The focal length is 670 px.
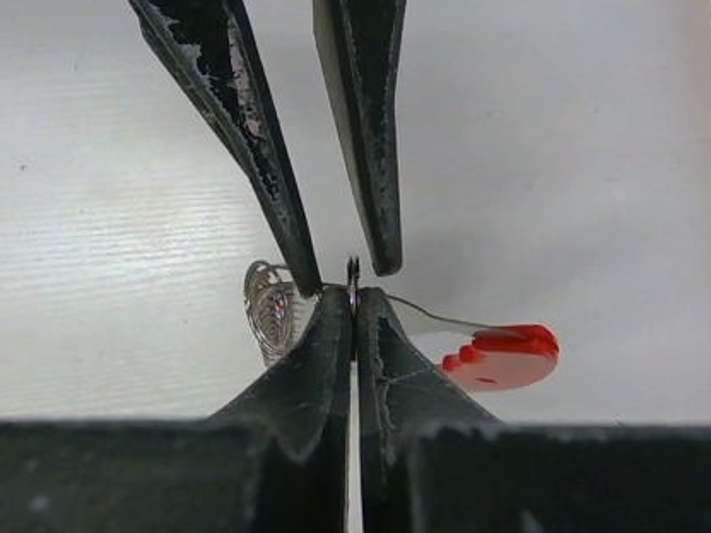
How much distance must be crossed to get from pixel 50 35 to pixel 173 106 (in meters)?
0.076

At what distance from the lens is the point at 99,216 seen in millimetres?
319

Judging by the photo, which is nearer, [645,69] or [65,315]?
[65,315]

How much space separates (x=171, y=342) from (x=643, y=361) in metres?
0.222

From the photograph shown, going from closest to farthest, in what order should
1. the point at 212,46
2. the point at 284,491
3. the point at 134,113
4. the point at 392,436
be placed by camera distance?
1. the point at 284,491
2. the point at 392,436
3. the point at 212,46
4. the point at 134,113

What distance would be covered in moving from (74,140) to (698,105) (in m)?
0.321

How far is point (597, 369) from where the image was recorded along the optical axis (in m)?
0.316

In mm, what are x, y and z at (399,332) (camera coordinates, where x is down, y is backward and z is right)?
(11, -114, 7)

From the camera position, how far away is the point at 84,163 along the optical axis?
32.4cm

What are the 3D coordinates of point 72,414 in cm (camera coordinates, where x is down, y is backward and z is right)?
(6.6, -30.3, -12.6)

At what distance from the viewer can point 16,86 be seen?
33.0cm

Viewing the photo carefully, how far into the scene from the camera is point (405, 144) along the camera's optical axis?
1.091ft

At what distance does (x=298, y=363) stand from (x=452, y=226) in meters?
0.236

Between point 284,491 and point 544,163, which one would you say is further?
point 544,163

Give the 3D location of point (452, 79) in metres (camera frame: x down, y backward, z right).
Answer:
(-0.097, -0.340, 0.050)

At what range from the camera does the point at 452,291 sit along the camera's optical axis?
12.59 inches

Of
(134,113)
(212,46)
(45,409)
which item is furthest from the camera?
(134,113)

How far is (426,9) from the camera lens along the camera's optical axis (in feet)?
1.139

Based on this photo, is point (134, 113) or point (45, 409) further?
point (134, 113)

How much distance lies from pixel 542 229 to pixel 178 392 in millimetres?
189

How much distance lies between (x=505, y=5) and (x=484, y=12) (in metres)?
0.012

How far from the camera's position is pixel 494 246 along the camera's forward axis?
1.065ft

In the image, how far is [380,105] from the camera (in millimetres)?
119
